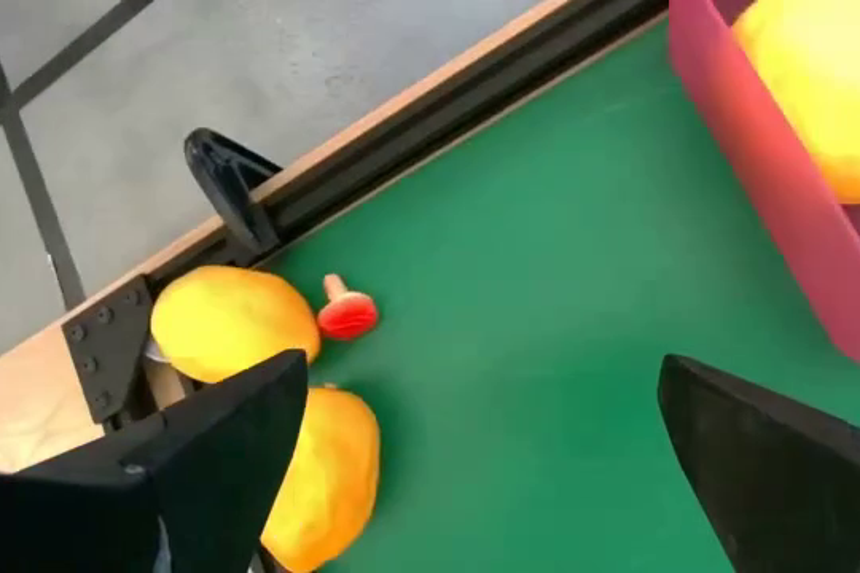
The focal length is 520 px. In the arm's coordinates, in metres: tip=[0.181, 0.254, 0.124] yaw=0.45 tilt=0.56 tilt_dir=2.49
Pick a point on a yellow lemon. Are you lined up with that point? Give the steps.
Yellow lemon: pixel (230, 317)
Spot straight below the gripper: (534, 371)
Offset right in the picture ≈ -0.125 m
Offset up in the picture ≈ 0.024 m
Picture right, in the arm's axes = (cos(yaw), sin(yaw)) = (cos(0.45), sin(0.45)) = (0.900, 0.435)
Picture up, in the arm's axes = (-sin(yaw), cos(yaw)) = (-0.435, 0.900)
Move = offset right × picture right + offset up × picture up = -0.125 × (0.900, 0.435) + 0.024 × (-0.435, 0.900) = (-0.123, -0.033) m
New position = tip + move = (0.181, 0.254) + (-0.123, -0.033) = (0.058, 0.221) m
Distance to move = √((-0.123)² + (-0.033)²) = 0.127 m
Lined up (within 0.02 m)? 0.127 ≥ 0.02, so no
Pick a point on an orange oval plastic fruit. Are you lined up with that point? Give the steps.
Orange oval plastic fruit: pixel (843, 53)
Spot straight below the gripper: (534, 371)
Offset right in the picture ≈ 0.109 m
Offset up in the picture ≈ 0.104 m
Picture right, in the arm's axes = (cos(yaw), sin(yaw)) = (cos(0.45), sin(0.45)) = (0.900, 0.435)
Picture up, in the arm's axes = (-sin(yaw), cos(yaw)) = (-0.435, 0.900)
Move = offset right × picture right + offset up × picture up = 0.109 × (0.900, 0.435) + 0.104 × (-0.435, 0.900) = (0.053, 0.141) m
New position = tip + move = (0.181, 0.254) + (0.053, 0.141) = (0.234, 0.395) m
Distance to move = √(0.053² + 0.141²) = 0.151 m
Lined up (within 0.02 m)? 0.151 ≥ 0.02, so no
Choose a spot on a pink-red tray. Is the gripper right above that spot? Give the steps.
Pink-red tray: pixel (857, 249)
Spot straight below the gripper: (534, 371)
Offset right in the picture ≈ 0.103 m
Offset up in the picture ≈ 0.037 m
Picture right, in the arm's axes = (cos(yaw), sin(yaw)) = (cos(0.45), sin(0.45)) = (0.900, 0.435)
Picture up, in the arm's axes = (-sin(yaw), cos(yaw)) = (-0.435, 0.900)
Move = offset right × picture right + offset up × picture up = 0.103 × (0.900, 0.435) + 0.037 × (-0.435, 0.900) = (0.077, 0.078) m
New position = tip + move = (0.181, 0.254) + (0.077, 0.078) = (0.258, 0.332) m
Distance to move = √(0.077² + 0.078²) = 0.110 m
Lined up (within 0.02 m)? 0.110 ≥ 0.02, so no
